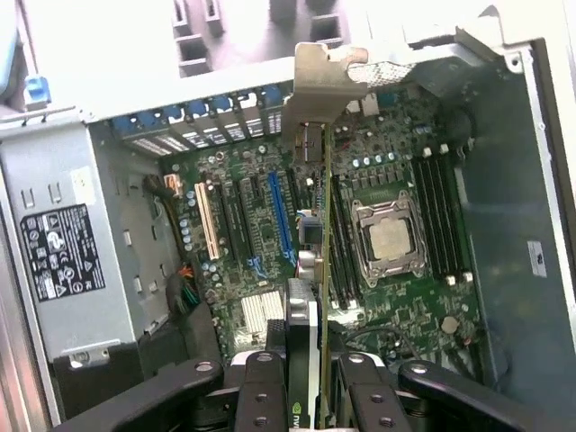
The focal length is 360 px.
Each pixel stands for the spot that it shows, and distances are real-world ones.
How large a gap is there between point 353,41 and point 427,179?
18.8cm

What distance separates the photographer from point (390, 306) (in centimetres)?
41.3

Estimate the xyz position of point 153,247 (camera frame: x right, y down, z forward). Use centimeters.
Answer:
(-12.8, 2.6, 33.9)

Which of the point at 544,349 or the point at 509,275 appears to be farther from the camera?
the point at 509,275

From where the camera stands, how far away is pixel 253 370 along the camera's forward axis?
0.098m

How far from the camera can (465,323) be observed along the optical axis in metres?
0.415

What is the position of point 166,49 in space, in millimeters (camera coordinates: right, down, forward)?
(-144, -204, 419)

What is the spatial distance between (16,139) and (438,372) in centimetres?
30.4

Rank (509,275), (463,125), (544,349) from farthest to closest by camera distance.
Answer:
1. (463,125)
2. (509,275)
3. (544,349)

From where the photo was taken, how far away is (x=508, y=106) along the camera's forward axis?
0.289m

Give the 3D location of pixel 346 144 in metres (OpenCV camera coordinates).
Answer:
(0.067, -0.086, 0.405)

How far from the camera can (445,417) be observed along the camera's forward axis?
9.3 cm

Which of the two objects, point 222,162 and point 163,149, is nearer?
point 163,149

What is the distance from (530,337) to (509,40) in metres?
0.259

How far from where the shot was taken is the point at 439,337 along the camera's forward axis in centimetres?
41.5

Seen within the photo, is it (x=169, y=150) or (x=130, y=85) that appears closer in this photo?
(x=169, y=150)

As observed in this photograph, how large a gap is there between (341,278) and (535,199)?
0.674ft

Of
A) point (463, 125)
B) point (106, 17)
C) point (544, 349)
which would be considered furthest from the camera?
point (106, 17)

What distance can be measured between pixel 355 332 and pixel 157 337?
8.81 inches

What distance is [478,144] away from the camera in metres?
0.356

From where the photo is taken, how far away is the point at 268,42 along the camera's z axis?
0.418 meters

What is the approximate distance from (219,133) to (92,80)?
19.6cm

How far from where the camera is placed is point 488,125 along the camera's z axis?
328 mm
